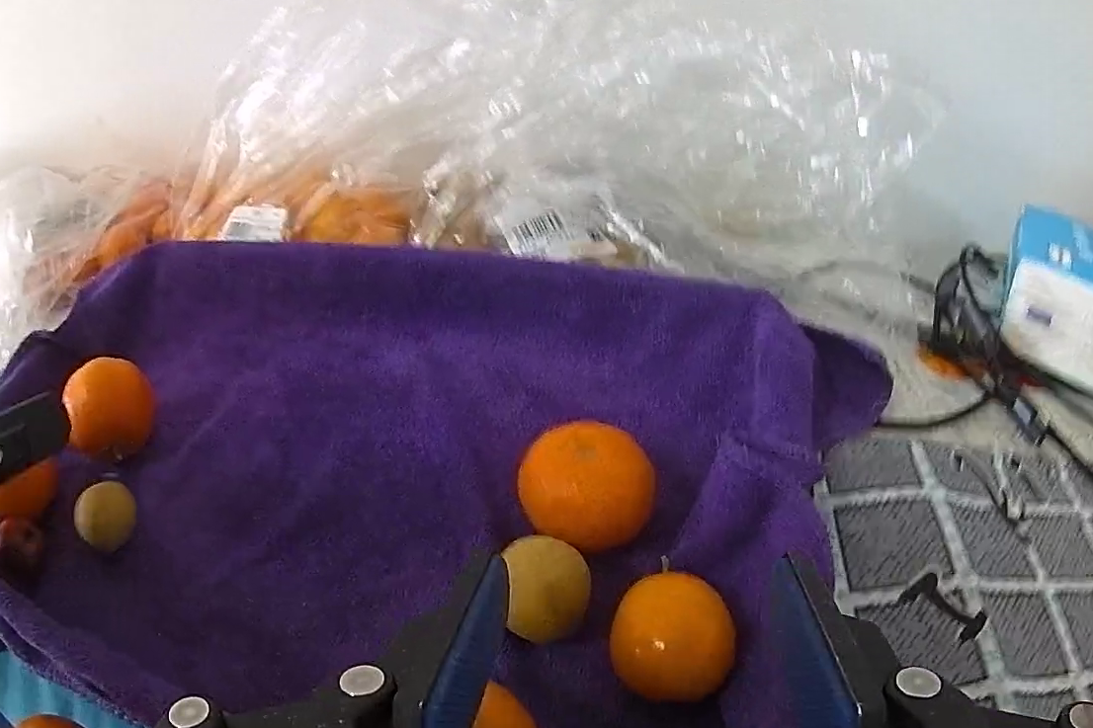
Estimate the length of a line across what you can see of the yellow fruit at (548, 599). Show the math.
Actual size ~ 2.7 cm
Opposite edges: (543, 535), (552, 641)
Apparent size = sqrt((552 - 543)**2 + (641 - 535)**2) = 106 px
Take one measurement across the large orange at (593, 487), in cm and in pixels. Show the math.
Actual size ~ 4.1 cm
Opposite edges: (523, 457), (652, 513)
Apparent size = sqrt((652 - 523)**2 + (513 - 457)**2) = 141 px
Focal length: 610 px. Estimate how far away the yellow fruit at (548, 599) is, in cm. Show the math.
Depth = focal length * actual size / apparent size = 610 * 2.7 / 106 = 15.5 cm
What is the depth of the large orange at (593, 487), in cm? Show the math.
Depth = focal length * actual size / apparent size = 610 * 4.1 / 141 = 17.7 cm
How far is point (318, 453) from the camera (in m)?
0.20
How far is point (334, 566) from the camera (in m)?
0.16
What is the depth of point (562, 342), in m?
0.25
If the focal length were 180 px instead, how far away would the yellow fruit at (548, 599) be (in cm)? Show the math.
Depth = focal length * actual size / apparent size = 180 * 2.7 / 106 = 4.6 cm
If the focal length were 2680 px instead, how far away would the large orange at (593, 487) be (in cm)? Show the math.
Depth = focal length * actual size / apparent size = 2680 * 4.1 / 141 = 77.9 cm
